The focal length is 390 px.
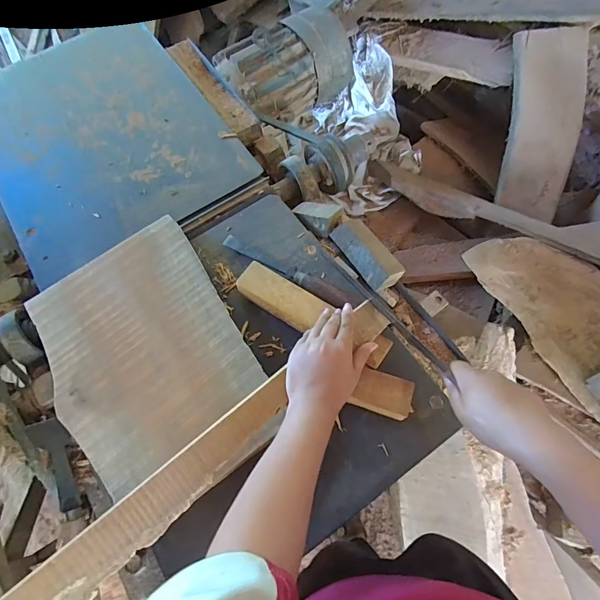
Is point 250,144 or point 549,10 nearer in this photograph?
point 250,144

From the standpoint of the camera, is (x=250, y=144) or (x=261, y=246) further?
(x=250, y=144)

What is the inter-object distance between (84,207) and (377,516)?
3.448ft

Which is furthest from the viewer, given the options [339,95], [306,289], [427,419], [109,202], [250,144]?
[339,95]

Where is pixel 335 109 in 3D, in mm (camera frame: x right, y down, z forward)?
(120, -650, 1336)

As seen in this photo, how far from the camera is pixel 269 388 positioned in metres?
0.449

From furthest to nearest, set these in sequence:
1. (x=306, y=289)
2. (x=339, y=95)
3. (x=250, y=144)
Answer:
(x=339, y=95) → (x=250, y=144) → (x=306, y=289)

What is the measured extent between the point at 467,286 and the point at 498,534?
0.621m

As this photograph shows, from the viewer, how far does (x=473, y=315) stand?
106.5 cm

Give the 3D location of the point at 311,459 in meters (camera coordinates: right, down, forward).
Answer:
(0.011, 0.150, 0.369)

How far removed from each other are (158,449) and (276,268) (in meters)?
0.284

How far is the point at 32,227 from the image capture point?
629 millimetres

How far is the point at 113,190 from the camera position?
0.658 metres

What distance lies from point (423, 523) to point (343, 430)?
65.8 centimetres

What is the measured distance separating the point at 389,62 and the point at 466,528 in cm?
135.3

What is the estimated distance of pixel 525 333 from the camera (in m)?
0.920

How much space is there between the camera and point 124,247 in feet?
1.911

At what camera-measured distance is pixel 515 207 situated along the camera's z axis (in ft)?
3.754

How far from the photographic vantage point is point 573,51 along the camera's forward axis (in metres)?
0.984

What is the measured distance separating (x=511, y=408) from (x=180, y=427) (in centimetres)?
36.5

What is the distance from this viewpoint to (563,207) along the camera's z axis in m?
1.150

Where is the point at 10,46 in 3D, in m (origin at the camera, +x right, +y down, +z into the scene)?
(-1.518, -1.332, 2.049)

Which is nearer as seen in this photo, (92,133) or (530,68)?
(92,133)
